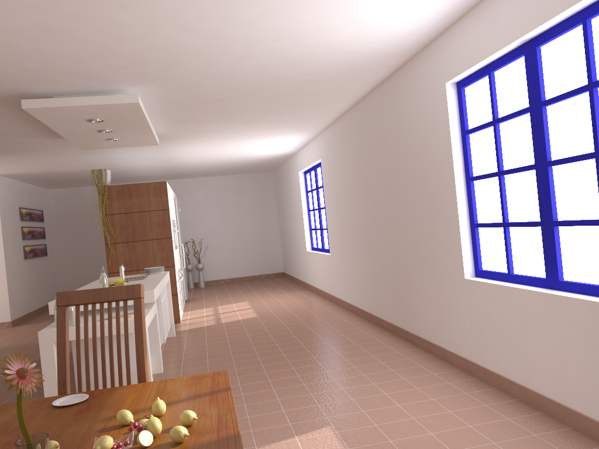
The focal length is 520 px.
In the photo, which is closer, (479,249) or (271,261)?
(479,249)

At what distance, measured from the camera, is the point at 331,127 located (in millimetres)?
6914

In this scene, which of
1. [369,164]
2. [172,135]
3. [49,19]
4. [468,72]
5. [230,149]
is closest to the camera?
[49,19]

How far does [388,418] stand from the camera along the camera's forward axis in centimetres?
315

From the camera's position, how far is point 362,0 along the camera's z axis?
3.04m

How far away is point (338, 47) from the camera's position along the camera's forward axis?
3.84 metres

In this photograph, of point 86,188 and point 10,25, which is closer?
point 10,25

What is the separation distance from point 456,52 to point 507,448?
2.52 meters

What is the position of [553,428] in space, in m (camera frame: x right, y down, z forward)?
(1.36, 1.10, 2.78)

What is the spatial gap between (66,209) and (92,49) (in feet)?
29.2

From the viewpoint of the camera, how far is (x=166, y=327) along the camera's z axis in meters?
5.63

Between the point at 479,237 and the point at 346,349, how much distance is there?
1793mm

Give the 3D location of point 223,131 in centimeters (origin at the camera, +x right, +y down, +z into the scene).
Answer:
(-98, -120, 669)

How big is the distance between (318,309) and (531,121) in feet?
15.4

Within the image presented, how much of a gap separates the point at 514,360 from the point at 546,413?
373 mm

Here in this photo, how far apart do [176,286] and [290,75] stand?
12.8 ft

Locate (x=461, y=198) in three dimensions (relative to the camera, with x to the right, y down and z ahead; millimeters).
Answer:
(1187, -190, 3793)

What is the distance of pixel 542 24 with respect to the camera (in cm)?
271

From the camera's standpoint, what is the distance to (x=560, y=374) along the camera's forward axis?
2.85m

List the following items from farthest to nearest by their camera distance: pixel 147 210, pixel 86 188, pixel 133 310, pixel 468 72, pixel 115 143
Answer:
pixel 86 188 > pixel 147 210 > pixel 115 143 > pixel 133 310 > pixel 468 72

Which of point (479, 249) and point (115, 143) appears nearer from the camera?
point (479, 249)

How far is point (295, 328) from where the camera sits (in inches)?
241

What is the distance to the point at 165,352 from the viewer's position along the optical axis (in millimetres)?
5530
